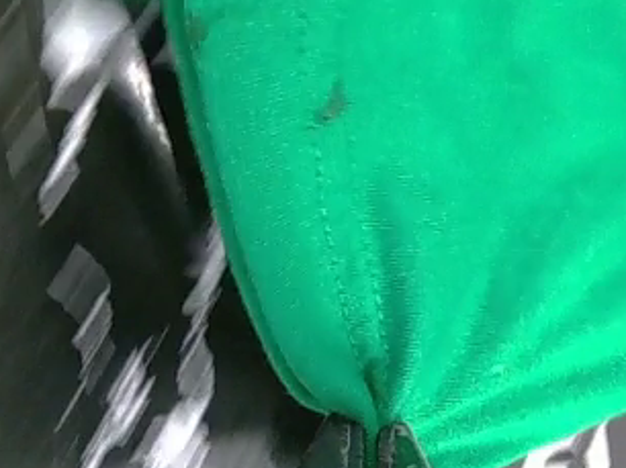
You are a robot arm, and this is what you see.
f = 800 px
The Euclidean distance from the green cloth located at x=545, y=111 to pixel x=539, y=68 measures 0.8 cm.
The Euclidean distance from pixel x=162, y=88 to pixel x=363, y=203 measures 3.7 cm.
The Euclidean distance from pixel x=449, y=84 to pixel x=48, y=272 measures 7.4 cm.
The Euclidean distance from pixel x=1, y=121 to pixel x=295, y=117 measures 4.3 cm.
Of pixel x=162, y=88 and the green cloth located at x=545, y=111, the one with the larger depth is the green cloth located at x=545, y=111.
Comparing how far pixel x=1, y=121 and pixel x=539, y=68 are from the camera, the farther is pixel x=539, y=68.
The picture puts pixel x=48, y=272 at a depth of 13.1 cm.
